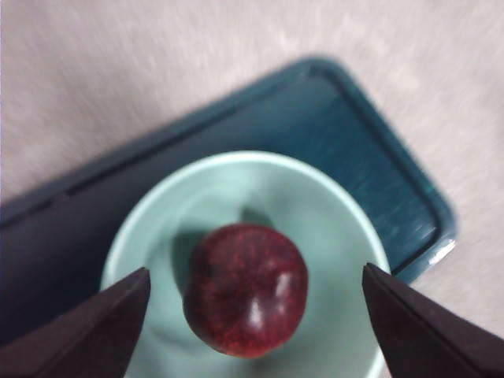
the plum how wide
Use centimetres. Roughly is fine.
5
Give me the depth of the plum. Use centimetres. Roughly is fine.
15
